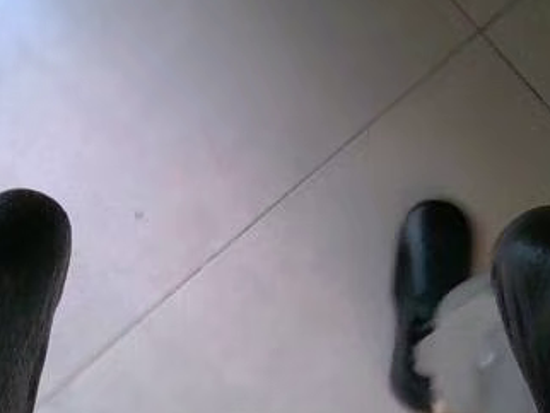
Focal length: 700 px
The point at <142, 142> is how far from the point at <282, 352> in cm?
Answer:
23.9 centimeters
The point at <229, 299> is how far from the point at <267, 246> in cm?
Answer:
6.1 centimeters
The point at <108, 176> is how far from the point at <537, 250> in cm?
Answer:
61.1 centimeters
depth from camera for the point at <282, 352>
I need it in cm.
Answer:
64.5 centimeters
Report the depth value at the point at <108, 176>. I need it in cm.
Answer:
66.8 centimeters
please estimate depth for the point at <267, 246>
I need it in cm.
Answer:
64.7 centimeters
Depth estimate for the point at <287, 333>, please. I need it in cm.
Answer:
64.5 centimeters
